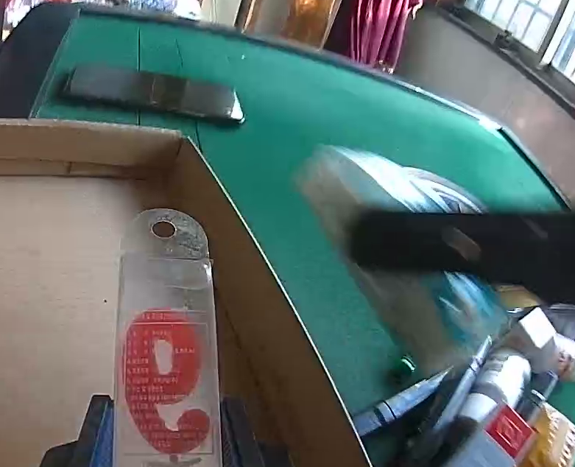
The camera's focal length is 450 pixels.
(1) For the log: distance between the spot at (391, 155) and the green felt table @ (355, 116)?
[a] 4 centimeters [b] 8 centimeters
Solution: [b]
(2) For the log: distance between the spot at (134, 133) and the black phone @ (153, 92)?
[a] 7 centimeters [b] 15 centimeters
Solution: [b]
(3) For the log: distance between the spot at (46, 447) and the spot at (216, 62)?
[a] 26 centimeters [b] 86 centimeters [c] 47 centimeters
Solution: [c]
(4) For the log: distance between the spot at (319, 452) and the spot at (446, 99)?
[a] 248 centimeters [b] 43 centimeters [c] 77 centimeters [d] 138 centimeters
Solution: [c]
